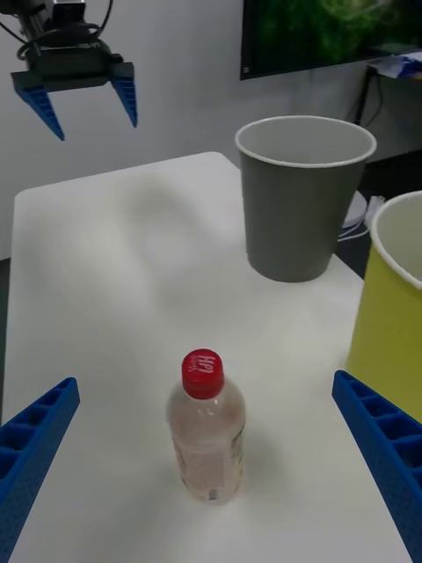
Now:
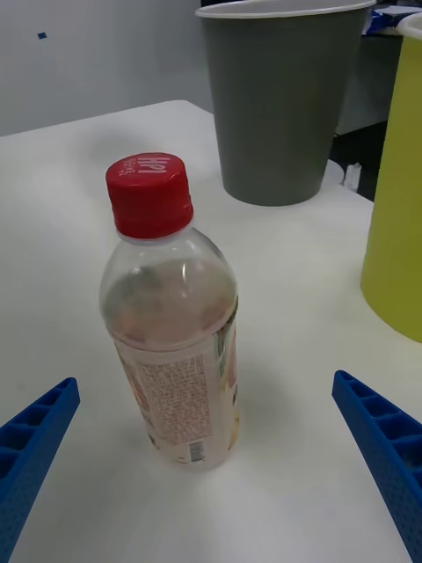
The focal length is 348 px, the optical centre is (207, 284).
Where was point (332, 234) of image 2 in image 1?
[331, 316]
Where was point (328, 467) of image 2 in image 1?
[300, 513]
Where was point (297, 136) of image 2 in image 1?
[308, 238]
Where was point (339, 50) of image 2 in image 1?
[344, 185]
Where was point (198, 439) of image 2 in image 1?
[214, 487]
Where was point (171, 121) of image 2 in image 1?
[207, 178]
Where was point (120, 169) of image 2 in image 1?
[188, 365]
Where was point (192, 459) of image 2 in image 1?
[210, 498]
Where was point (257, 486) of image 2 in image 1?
[251, 520]
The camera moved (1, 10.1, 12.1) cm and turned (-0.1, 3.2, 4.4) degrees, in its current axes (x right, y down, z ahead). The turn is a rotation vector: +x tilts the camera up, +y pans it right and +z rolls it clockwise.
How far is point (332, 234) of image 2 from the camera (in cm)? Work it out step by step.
In image 1: (331, 316)
Lens distortion: small
With the camera's turn undone = (331, 316) rotated by (0.1, -3.2, -4.4) degrees = (312, 306)
Parallax in y = 306 - 234 = 72 px
Pixels from centre = 306 - 284 = 22 px
Depth = (focal length × move down - pixels from centre × move ahead) / parallax = (348 × 10.1 - 22 × 12.1) / 72 = (3514.8 - 266.2) / 72 = 3248.6 / 72 = 45.1 cm
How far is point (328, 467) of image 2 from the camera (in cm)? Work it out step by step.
In image 1: (300, 513)
Lens distortion: small
With the camera's turn undone = (300, 513) rotated by (0.1, -3.2, -4.4) degrees = (296, 502)
Parallax in y = 502 - 467 = 35 px
Pixels from centre = 502 - 284 = 218 px
Depth = (focal length × move down - pixels from centre × move ahead) / parallax = (348 × 10.1 - 218 × 12.1) / 35 = (3514.8 - 2637.8) / 35 = 877 / 35 = 25.1 cm
